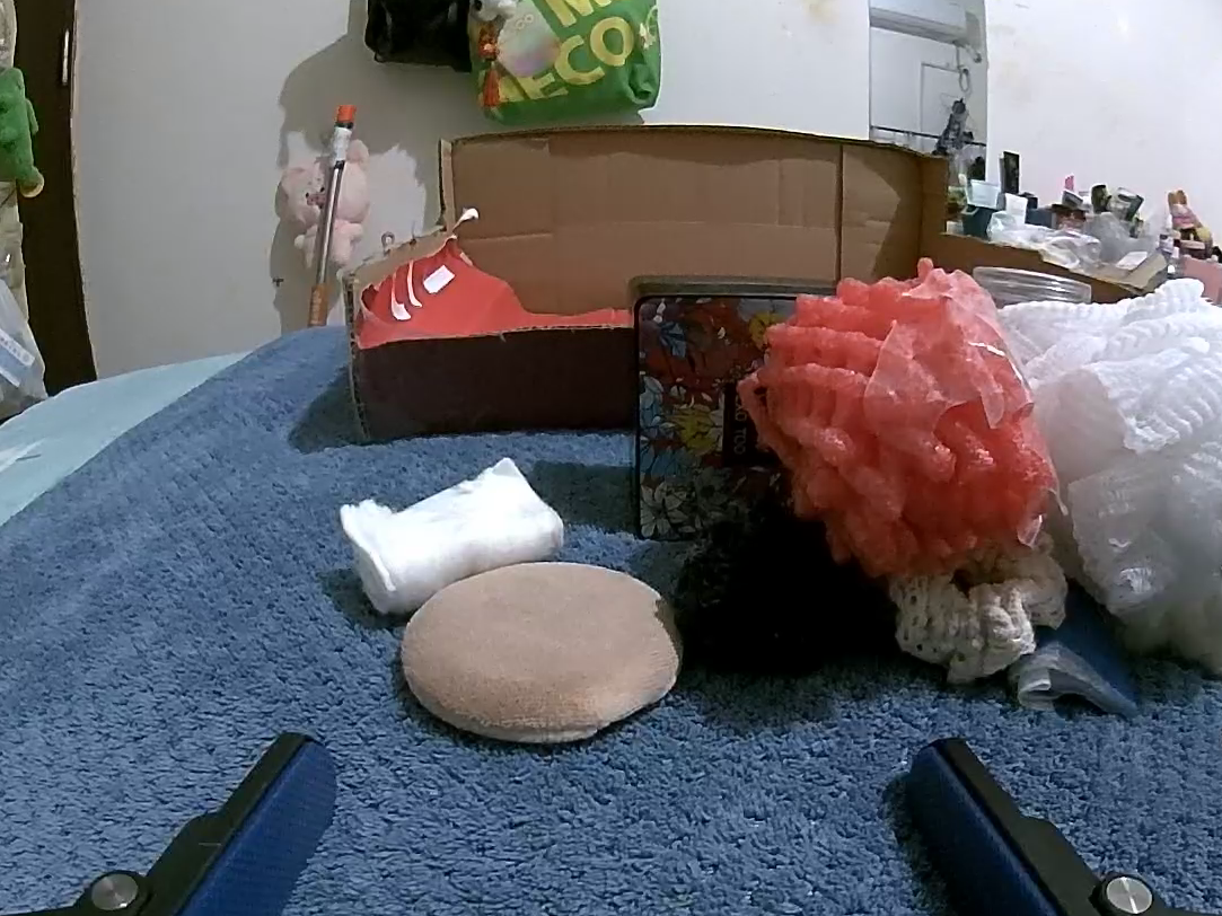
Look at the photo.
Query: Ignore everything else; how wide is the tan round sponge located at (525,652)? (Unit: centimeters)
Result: 5 centimeters.
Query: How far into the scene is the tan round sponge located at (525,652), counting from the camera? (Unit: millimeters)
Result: 122 millimeters.
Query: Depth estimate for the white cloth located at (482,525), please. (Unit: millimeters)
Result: 155 millimeters.
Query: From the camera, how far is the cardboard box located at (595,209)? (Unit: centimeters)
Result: 45 centimeters.
